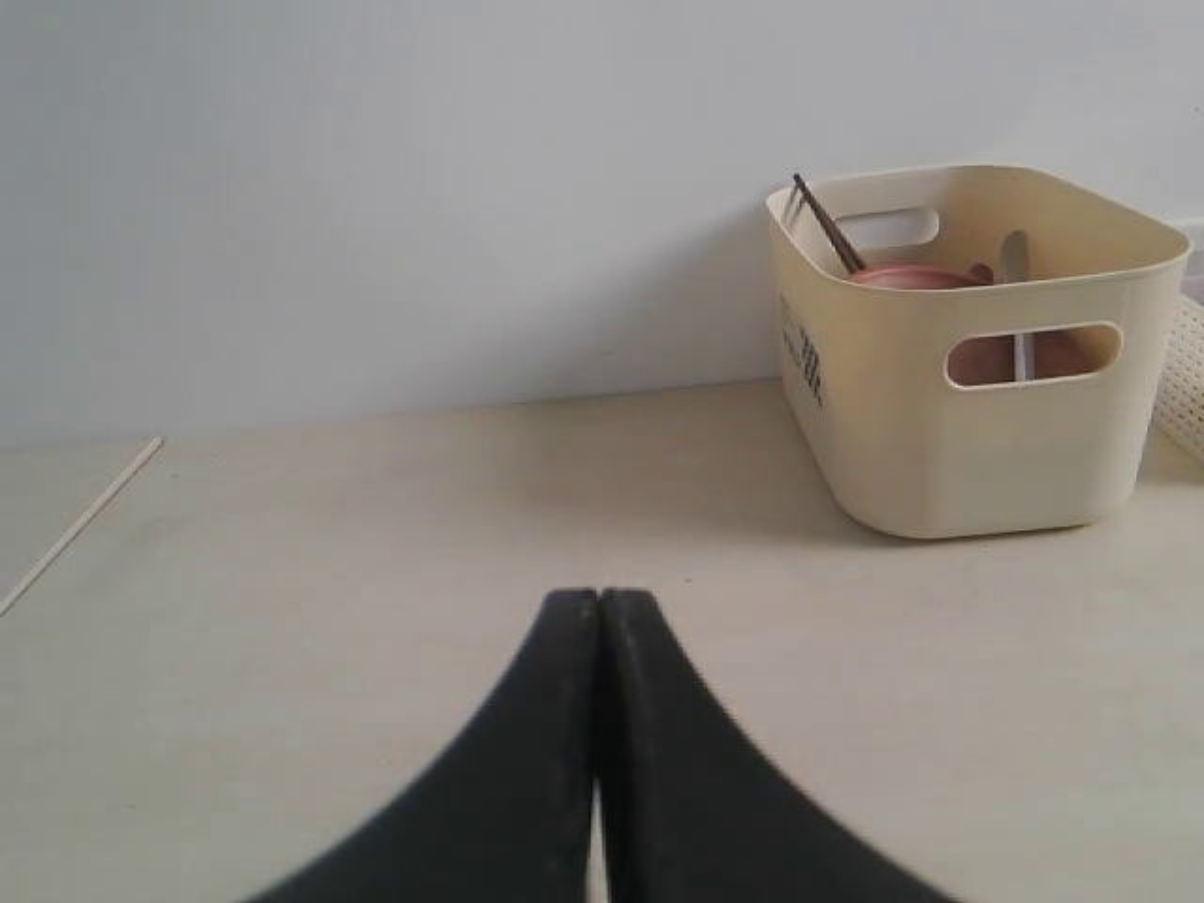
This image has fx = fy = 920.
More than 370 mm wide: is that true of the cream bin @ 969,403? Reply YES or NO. NO.
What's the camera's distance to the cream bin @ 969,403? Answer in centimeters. Roughly 43.3 cm.
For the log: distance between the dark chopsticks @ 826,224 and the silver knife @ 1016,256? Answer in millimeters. My estimate is 120 mm.
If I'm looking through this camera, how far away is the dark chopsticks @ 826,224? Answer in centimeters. Maybe 57.8 cm.
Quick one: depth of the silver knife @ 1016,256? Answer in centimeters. It's roughly 58.1 cm from the lens.
